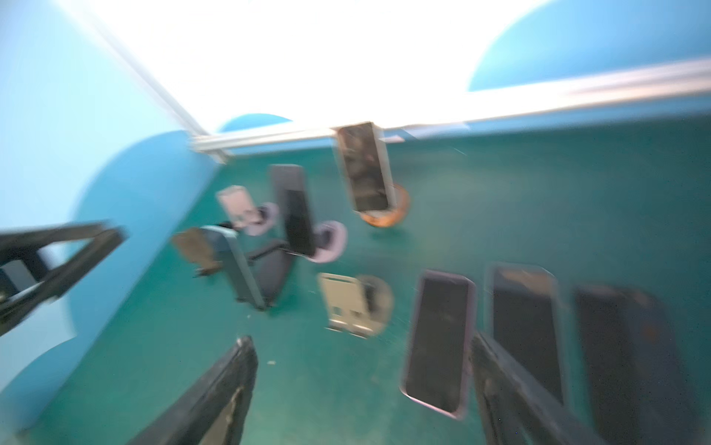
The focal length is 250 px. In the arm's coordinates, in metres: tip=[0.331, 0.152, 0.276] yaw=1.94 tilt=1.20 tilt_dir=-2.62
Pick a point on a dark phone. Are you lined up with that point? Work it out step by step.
Dark phone: pixel (433, 382)
Where the gripper would land, going straight down: (436, 401)
Error right in the image ≈ -0.001 m
Error up in the image ≈ 0.017 m
Image right, in the arm's axes = (cos(yaw), sin(yaw)) = (cos(1.94), sin(1.94)) = (-0.361, 0.933)
Image up, in the arm's axes = (-sin(yaw), cos(yaw)) = (-0.933, -0.361)
Move = error right * image right + error up * image up = -0.001 * (-0.361, 0.933) + 0.017 * (-0.933, -0.361) = (-0.016, -0.007) m
Target = tip + move = (0.331, 0.152) + (-0.016, -0.007) = (0.315, 0.145) m
Distance to move = sqrt((-0.016)^2 + (-0.007)^2) = 0.017 m
Lined up (within 0.02 m)? 0.017 < 0.02, so yes
